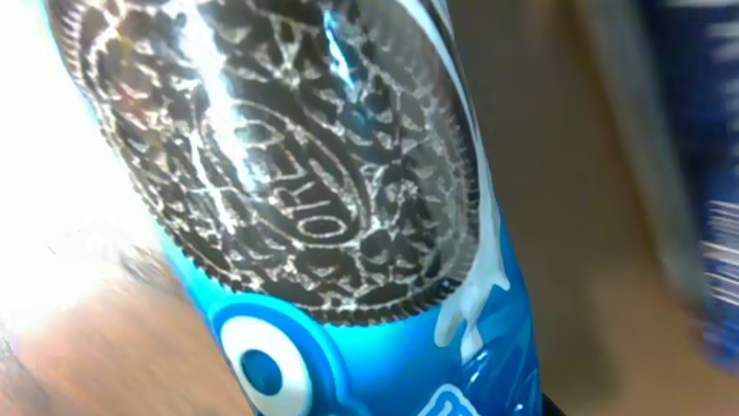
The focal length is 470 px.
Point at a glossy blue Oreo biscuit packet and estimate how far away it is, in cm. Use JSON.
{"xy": [275, 94], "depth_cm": 5.1}
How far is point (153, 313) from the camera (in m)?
0.119
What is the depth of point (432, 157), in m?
0.057
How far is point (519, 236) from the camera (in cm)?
12.6
